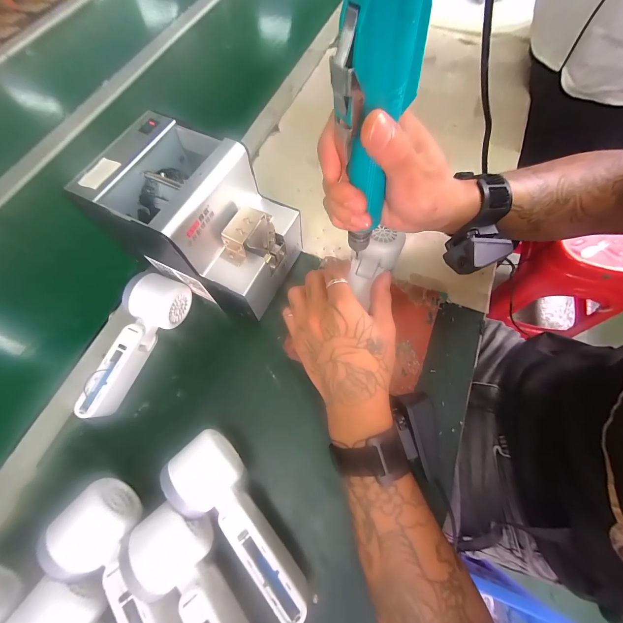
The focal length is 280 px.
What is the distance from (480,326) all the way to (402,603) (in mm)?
279

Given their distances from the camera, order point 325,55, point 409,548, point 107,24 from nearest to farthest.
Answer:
point 409,548 → point 325,55 → point 107,24

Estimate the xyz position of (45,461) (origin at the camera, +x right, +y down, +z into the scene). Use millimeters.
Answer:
(-278, 157, 289)

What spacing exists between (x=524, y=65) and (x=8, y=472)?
0.976 metres

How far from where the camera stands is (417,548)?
0.664 ft

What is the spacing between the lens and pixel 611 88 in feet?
1.312

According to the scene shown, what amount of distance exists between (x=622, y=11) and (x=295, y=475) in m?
0.701

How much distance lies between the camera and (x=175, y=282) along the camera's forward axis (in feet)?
1.075

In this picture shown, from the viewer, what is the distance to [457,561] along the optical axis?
215 mm

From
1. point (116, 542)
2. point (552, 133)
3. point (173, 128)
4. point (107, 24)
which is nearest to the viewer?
point (116, 542)

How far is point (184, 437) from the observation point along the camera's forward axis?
302 mm

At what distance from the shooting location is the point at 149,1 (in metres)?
1.044

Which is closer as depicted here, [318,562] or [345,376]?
[345,376]

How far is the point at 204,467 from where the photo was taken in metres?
0.254

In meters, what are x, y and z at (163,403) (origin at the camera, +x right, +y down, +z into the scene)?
(-0.171, 0.106, 0.319)

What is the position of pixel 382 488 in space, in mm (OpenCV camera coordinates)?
(55, 137, 214)

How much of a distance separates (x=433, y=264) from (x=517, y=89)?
41.2 centimetres

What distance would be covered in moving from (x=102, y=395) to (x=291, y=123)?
19.14 inches

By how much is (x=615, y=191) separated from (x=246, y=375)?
1.408 feet

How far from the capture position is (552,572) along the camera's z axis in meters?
0.339

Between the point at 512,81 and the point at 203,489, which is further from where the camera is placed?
the point at 512,81

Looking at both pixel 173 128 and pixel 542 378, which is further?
pixel 542 378

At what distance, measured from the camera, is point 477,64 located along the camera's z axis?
0.525 m
